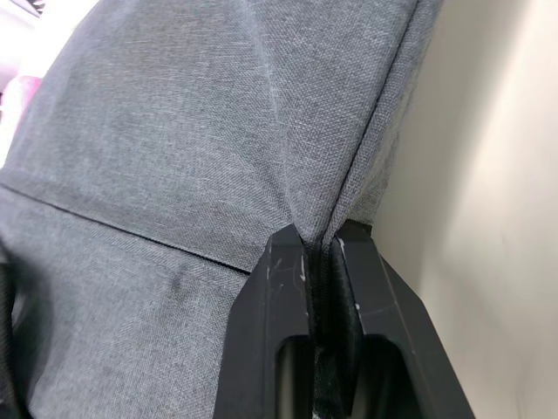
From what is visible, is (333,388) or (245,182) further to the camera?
(245,182)

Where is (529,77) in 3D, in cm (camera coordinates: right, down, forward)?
(7.4, -3.8, 10.0)

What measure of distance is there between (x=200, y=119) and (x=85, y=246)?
0.070 m

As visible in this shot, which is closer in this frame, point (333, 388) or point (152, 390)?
point (333, 388)

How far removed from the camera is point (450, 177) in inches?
4.02

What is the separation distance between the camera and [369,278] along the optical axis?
6.7cm

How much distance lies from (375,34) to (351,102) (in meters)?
0.019

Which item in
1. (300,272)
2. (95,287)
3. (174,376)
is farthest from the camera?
(95,287)

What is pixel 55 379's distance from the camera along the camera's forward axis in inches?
4.79

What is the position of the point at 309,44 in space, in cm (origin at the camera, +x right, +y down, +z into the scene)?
(0.8, -4.4, 9.2)

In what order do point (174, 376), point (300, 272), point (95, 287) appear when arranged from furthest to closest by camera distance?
point (95, 287), point (174, 376), point (300, 272)

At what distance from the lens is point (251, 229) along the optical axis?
0.323 ft

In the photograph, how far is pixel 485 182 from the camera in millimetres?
100

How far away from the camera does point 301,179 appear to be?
0.086m

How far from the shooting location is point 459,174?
10.1cm

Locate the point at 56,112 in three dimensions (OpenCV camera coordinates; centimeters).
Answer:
(-11.1, -4.7, 16.9)

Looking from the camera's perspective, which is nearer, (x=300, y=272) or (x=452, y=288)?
(x=300, y=272)

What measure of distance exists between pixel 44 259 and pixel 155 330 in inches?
2.98

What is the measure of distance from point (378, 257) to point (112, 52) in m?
0.147

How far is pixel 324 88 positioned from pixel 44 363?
142 millimetres

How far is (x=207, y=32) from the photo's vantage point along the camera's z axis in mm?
125

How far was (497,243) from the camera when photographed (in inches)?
3.79

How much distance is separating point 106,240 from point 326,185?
91mm
